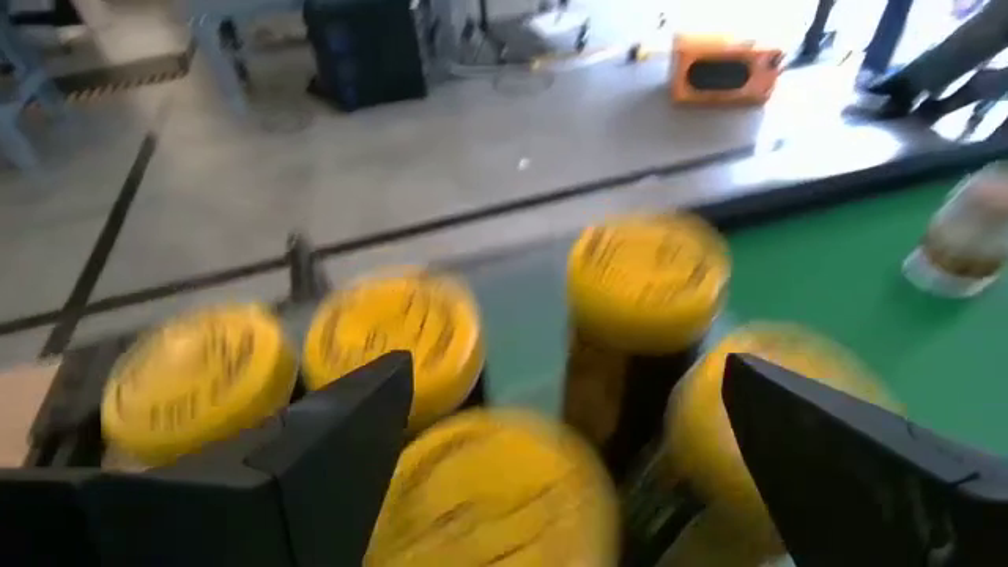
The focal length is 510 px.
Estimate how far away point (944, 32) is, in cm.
234.2
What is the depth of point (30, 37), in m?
2.944
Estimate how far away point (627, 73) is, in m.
2.555
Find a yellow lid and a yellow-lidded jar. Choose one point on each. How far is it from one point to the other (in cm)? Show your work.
Yellow lid: pixel (200, 378), depth ≈ 13.3 cm
Yellow-lidded jar: pixel (407, 312), depth ≈ 14.5 cm
Difference in the image plane ≈ 5.5 cm
Depth difference = 14.5 − 13.3 = 1.2 cm
Straight-line distance = √(difference in the image plane² + depth difference²) = √(5.5² + 1.2²) = 5.6 cm
